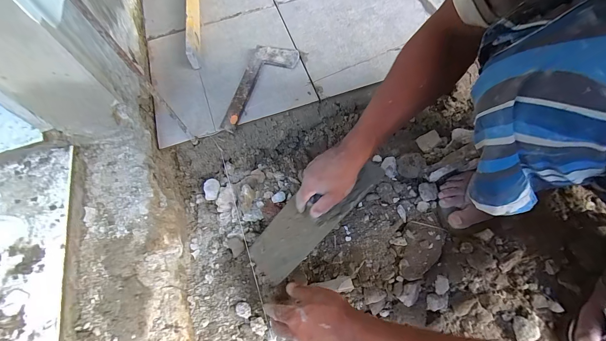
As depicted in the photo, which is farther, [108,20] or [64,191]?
[108,20]

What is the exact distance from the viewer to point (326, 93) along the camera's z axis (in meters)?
0.659

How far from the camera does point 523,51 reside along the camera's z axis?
0.206m

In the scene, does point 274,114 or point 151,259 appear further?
point 274,114

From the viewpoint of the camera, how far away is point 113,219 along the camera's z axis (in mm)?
508

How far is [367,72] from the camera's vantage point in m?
0.682

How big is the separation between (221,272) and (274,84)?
0.453 metres

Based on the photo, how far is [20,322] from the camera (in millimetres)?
391

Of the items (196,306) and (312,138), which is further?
(312,138)

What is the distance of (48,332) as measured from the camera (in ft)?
1.251

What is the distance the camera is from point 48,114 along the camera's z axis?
468 mm

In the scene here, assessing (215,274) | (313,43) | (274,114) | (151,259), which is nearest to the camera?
(151,259)

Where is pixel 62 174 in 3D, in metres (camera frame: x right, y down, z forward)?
(-0.447, 0.008, 0.502)

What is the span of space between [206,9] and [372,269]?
86.2 centimetres

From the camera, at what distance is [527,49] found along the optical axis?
204 millimetres

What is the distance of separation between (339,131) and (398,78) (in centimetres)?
26.0

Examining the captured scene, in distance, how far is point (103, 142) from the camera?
1.846ft

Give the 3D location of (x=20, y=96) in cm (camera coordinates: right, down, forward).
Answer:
(-44.6, -11.7, 42.6)

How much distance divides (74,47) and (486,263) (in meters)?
0.791

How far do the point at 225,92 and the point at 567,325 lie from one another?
83.6 centimetres

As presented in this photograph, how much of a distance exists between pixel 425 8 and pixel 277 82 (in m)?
0.491

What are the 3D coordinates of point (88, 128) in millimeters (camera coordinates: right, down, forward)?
(-412, -81, 519)

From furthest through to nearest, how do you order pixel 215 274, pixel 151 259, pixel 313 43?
pixel 313 43, pixel 215 274, pixel 151 259
